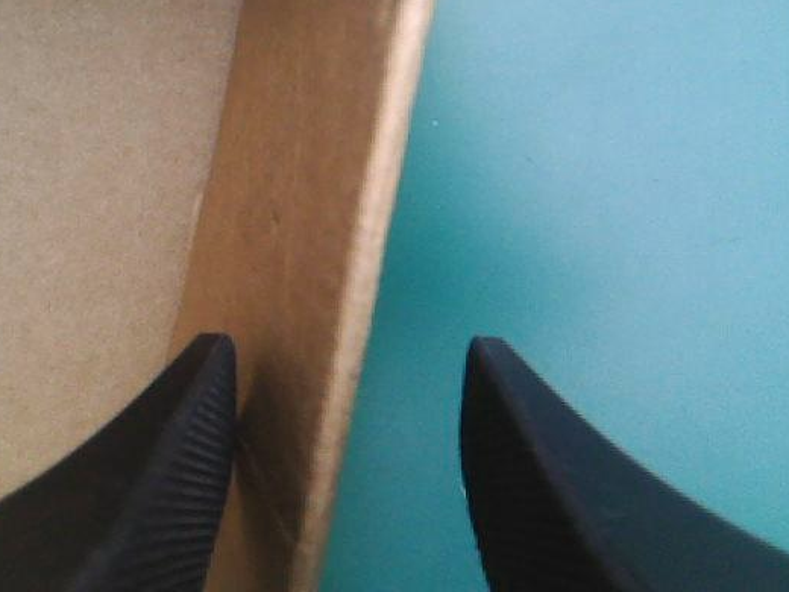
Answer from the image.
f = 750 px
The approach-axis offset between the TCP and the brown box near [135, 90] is 0.082 m.
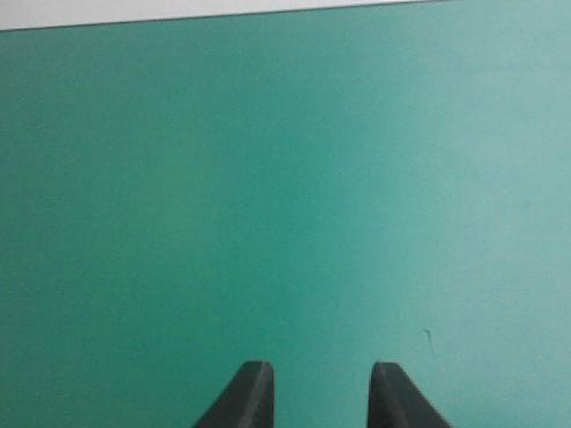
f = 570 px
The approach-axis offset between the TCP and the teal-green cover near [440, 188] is 0.208 m.
